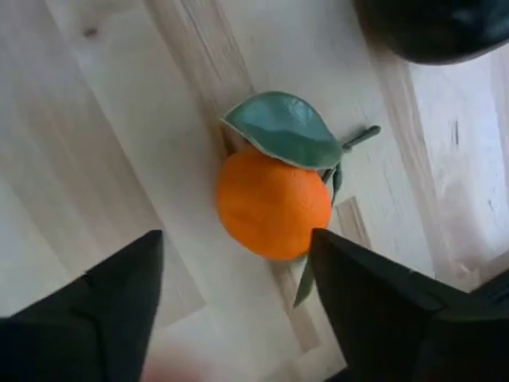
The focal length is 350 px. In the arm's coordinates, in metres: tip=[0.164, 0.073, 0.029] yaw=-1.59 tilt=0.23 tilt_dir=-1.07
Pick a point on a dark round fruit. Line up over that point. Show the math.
Dark round fruit: pixel (448, 27)
Spot straight below the gripper: (229, 225)
Error right in the image ≈ 0.074 m
Error up in the image ≈ 0.069 m
Image right, in the arm's axes = (cos(yaw), sin(yaw)) = (cos(-1.59), sin(-1.59)) = (-0.019, -1.000)
Image up, in the arm's axes = (-sin(yaw), cos(yaw)) = (1.000, -0.019)
Move = error right × image right + error up × image up = 0.074 × (-0.019, -1.000) + 0.069 × (1.000, -0.019) = (0.068, -0.075) m
Target = tip + move = (0.164, 0.073) + (0.068, -0.075) = (0.232, -0.002) m
Length of the move = √(0.068² + (-0.075)²) = 0.101 m
Lined up already (within 0.02 m)? 0.101 ≥ 0.02, so no
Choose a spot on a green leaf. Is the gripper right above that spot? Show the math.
Green leaf: pixel (286, 127)
Spot straight below the gripper: (229, 225)
Error right in the image ≈ 0.017 m
Error up in the image ≈ 0.036 m
Image right, in the arm's axes = (cos(yaw), sin(yaw)) = (cos(-1.59), sin(-1.59)) = (-0.019, -1.000)
Image up, in the arm's axes = (-sin(yaw), cos(yaw)) = (1.000, -0.019)
Move = error right × image right + error up × image up = 0.017 × (-0.019, -1.000) + 0.036 × (1.000, -0.019) = (0.036, -0.018) m
Target = tip + move = (0.164, 0.073) + (0.036, -0.018) = (0.200, 0.055) m
Length of the move = √(0.036² + (-0.018)²) = 0.040 m
Lined up (within 0.02 m)? 0.040 ≥ 0.02, so no
